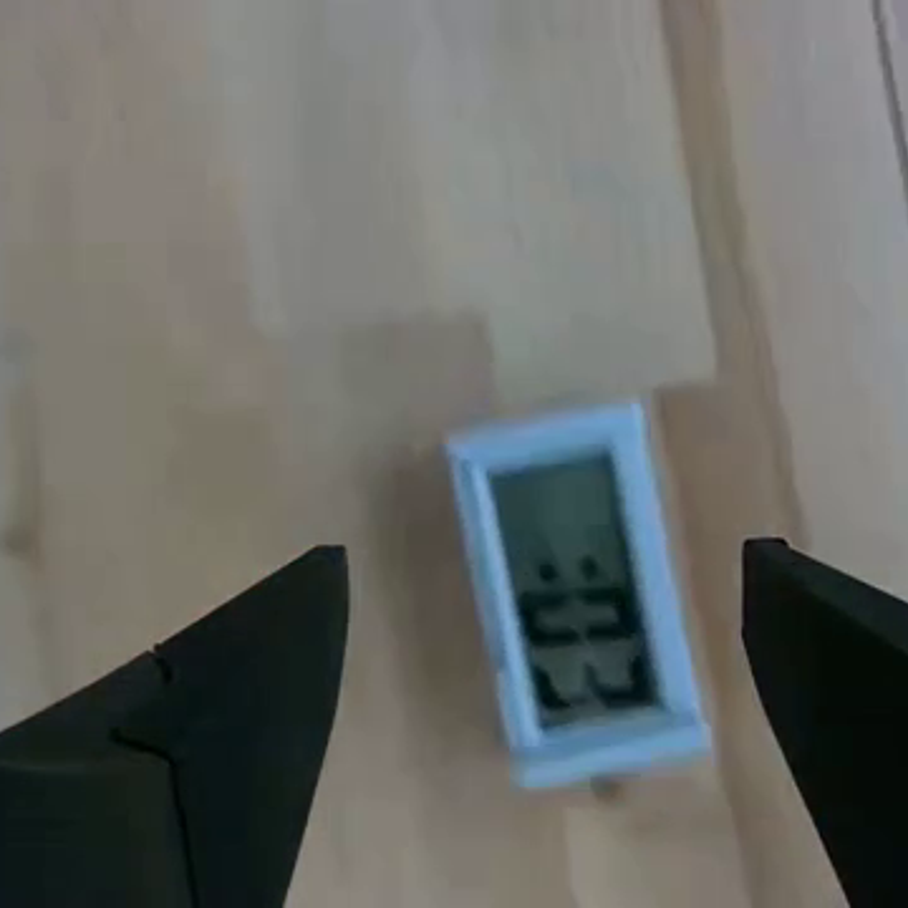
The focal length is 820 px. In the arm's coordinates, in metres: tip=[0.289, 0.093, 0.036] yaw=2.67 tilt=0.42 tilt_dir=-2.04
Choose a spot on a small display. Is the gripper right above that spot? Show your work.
Small display: at (566, 543)
Where the gripper would land: (542, 561)
Error right in the image ≈ 0.005 m
Error up in the image ≈ 0.003 m
Image right, in the arm's axes = (cos(yaw), sin(yaw)) = (cos(2.67), sin(2.67)) = (-0.891, 0.454)
Image up, in the arm's axes = (-sin(yaw), cos(yaw)) = (-0.454, -0.891)
Move = error right × image right + error up × image up = 0.005 × (-0.891, 0.454) + 0.003 × (-0.454, -0.891) = (-0.006, 0.000) m
Goal = tip + move = (0.289, 0.093) + (-0.006, 0.000) = (0.283, 0.093) m
Distance to move = √((-0.006)² + 0.000²) = 0.006 m
Lined up (within 0.02 m)? 0.006 < 0.02, so yes
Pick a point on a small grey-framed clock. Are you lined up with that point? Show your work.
Small grey-framed clock: at (553, 475)
Where the gripper would land: (542, 561)
Error right in the image ≈ 0.002 m
Error up in the image ≈ 0.016 m
Image right, in the arm's axes = (cos(yaw), sin(yaw)) = (cos(2.67), sin(2.67)) = (-0.891, 0.454)
Image up, in the arm's axes = (-sin(yaw), cos(yaw)) = (-0.454, -0.891)
Move = error right × image right + error up × image up = 0.002 × (-0.891, 0.454) + 0.016 × (-0.454, -0.891) = (-0.009, -0.013) m
Goal = tip + move = (0.289, 0.093) + (-0.009, -0.013) = (0.280, 0.080) m
Distance to move = √((-0.009)² + (-0.013)²) = 0.016 m
Lined up (within 0.02 m)? 0.016 < 0.02, so yes
